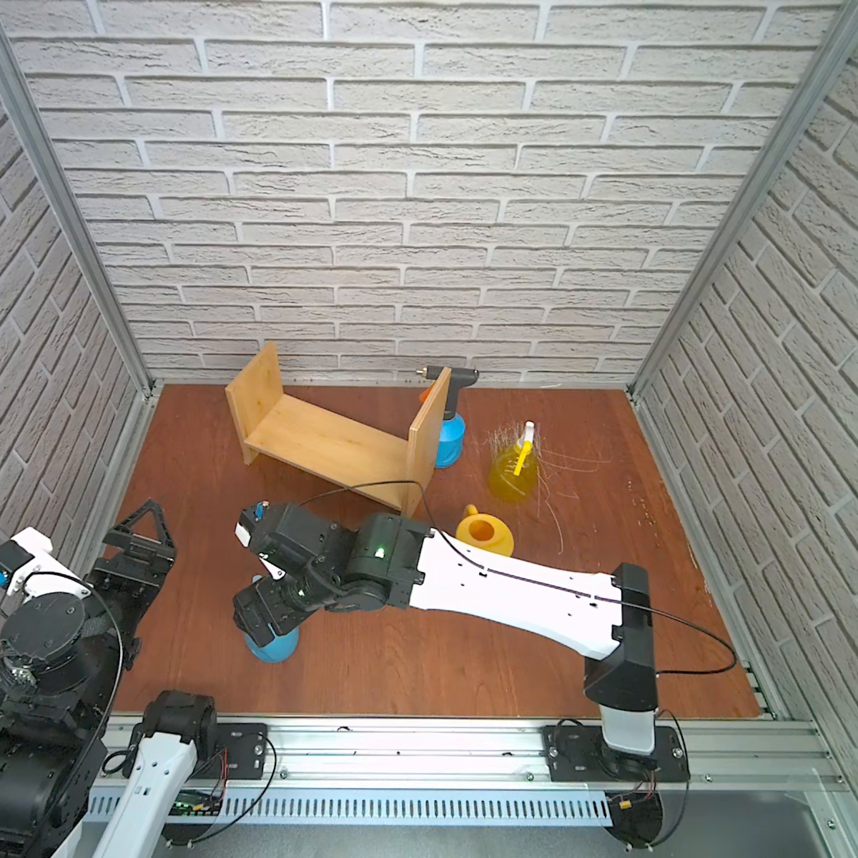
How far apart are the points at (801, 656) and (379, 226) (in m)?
0.99
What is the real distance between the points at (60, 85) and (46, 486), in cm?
63.4
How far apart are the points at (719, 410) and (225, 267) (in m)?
1.00
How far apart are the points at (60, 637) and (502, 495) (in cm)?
83.0
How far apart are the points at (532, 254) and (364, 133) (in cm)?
39.5
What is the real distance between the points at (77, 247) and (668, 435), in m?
1.28
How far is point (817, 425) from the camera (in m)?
0.77
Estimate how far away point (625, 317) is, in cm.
112.2
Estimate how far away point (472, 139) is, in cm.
84.5
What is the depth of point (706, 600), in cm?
91.2
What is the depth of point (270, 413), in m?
1.07
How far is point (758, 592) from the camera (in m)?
0.89
